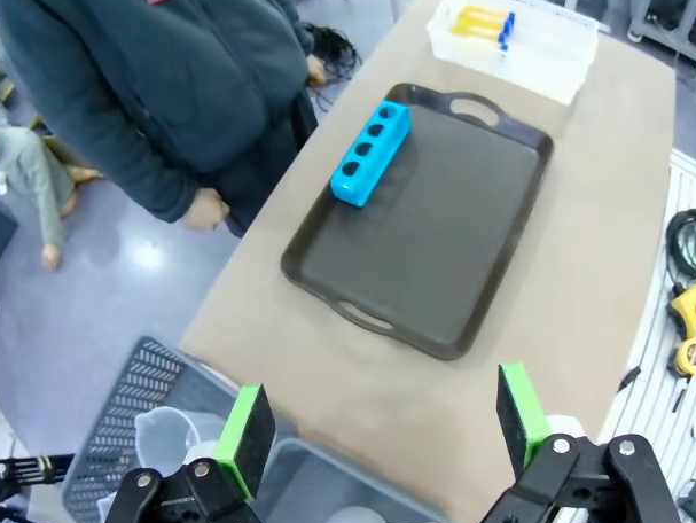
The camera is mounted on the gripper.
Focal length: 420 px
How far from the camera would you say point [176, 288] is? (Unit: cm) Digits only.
166.2
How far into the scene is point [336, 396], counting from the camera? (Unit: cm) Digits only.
53.3
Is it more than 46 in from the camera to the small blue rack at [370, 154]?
No
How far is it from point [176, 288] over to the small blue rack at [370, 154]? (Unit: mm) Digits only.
1347
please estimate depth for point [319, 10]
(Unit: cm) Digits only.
220.3
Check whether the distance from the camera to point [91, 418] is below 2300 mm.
Yes
